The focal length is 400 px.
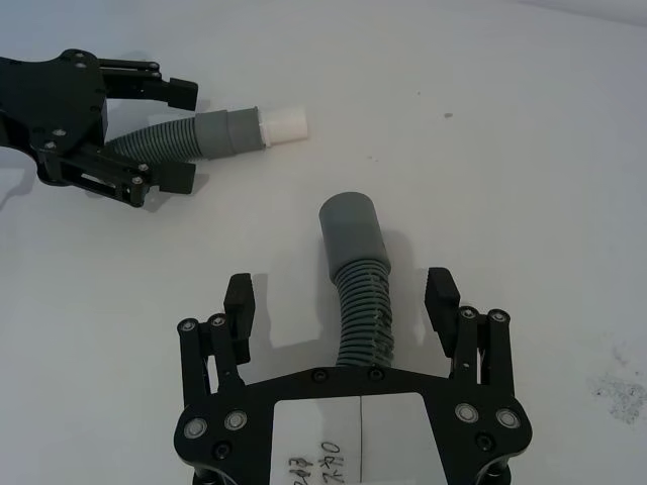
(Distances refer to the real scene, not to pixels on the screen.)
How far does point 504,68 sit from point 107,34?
30.3 centimetres

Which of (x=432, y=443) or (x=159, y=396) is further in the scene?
(x=159, y=396)

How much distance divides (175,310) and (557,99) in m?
0.235

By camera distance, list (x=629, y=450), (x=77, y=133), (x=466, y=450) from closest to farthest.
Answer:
(x=466, y=450), (x=629, y=450), (x=77, y=133)

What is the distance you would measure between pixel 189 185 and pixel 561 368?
190 millimetres

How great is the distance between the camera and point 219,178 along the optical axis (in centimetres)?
22.2

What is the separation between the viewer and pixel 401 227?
19.2cm

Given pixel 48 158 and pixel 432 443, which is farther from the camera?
pixel 48 158

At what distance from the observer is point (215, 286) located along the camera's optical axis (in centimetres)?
18.7

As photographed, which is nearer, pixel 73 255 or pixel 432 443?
pixel 432 443

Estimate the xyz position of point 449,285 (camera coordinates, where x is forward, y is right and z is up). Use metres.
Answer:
(0.162, 0.051, -0.018)

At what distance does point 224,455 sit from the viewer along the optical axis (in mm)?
98

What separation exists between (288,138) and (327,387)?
0.153m

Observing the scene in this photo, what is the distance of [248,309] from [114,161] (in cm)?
9.8

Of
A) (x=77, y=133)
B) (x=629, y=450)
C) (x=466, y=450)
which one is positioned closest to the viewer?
(x=466, y=450)

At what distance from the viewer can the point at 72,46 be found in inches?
12.40

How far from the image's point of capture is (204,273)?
192mm

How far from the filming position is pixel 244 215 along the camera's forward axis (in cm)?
20.7

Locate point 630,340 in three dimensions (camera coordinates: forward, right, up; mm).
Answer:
(154, 119, -38)

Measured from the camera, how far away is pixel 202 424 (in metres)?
0.104

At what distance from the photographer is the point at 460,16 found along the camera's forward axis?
0.910ft

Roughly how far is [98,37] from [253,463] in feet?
1.160

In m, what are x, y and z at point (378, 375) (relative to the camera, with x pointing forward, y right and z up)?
(0.118, 0.016, -0.040)
